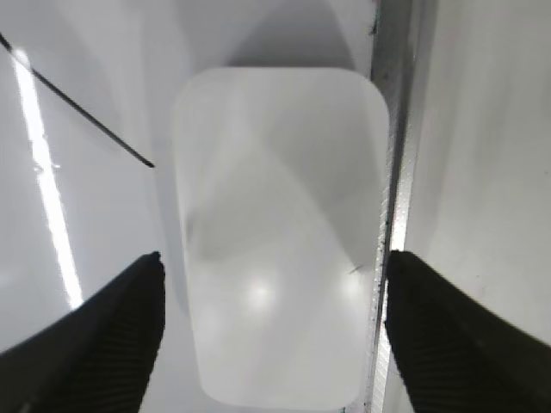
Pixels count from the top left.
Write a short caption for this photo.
Gripper over a rounded white block
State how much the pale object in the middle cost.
Can't tell from the photo
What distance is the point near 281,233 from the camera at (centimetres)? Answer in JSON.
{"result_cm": 13.9}
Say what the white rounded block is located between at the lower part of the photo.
It is between the two dark gripper fingers.
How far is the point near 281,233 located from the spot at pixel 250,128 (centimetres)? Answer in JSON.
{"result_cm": 3.7}
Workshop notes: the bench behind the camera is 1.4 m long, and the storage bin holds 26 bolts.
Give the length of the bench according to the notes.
The bench is 1.4 m long.
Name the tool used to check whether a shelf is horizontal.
A spirit level
